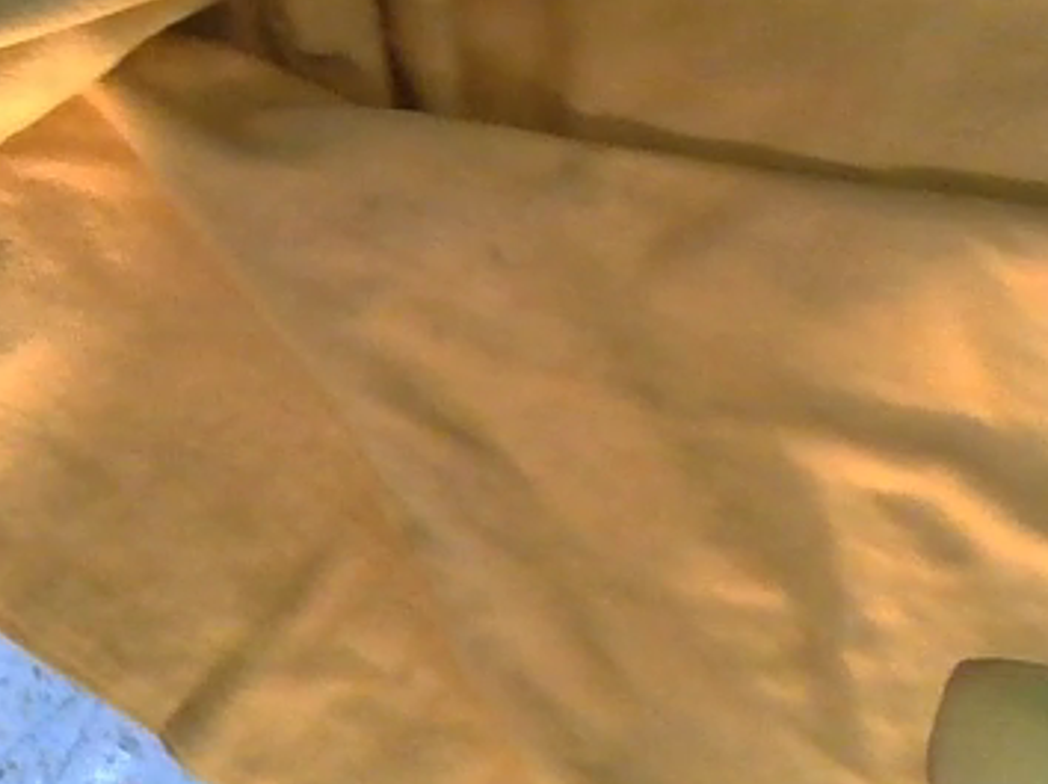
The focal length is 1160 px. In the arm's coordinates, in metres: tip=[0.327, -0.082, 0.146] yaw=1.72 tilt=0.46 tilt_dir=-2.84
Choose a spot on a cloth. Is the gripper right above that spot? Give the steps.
Cloth: at (581, 249)
Where the gripper would land: (426, 463)
Error right in the picture ~ 0.028 m
Error up in the picture ~ 0.041 m
Picture right, in the arm's axes = (cos(yaw), sin(yaw)) = (cos(1.72), sin(1.72)) = (-0.149, 0.989)
Picture up, in the arm's axes = (-sin(yaw), cos(yaw)) = (-0.989, -0.149)
Move = error right * picture right + error up * picture up = 0.028 * (-0.149, 0.989) + 0.041 * (-0.989, -0.149) = (-0.045, 0.022) m
New position = tip + move = (0.327, -0.082) + (-0.045, 0.022) = (0.282, -0.060) m
Length of the move = sqrt((-0.045)**2 + 0.022**2) = 0.050 m
Lined up (within 0.02 m)? 0.050 >= 0.02, so no
